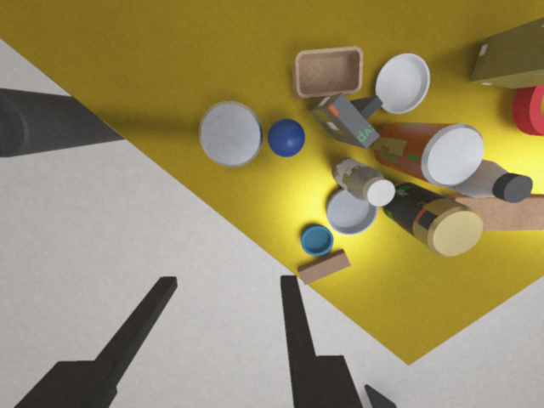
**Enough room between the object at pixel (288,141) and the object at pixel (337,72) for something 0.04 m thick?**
no

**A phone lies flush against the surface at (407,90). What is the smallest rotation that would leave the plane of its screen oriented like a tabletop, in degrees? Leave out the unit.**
0

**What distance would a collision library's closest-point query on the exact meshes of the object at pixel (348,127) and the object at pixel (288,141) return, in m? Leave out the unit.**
0.02

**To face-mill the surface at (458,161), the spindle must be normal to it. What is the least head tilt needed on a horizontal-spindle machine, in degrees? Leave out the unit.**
90

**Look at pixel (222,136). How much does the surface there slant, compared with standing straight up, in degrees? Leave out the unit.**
90

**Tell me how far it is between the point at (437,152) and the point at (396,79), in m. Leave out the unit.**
0.15

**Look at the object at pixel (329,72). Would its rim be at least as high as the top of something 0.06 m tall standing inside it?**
no

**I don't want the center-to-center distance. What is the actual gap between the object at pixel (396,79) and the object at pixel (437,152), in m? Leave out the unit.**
0.01

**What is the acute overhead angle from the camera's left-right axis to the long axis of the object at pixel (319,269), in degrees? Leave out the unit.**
26

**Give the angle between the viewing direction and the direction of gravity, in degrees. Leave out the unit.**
20

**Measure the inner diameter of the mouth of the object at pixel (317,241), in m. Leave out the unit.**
0.05

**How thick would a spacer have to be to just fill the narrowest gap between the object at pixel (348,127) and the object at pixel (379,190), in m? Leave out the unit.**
0.03

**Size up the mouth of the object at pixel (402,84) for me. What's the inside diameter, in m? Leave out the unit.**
0.07

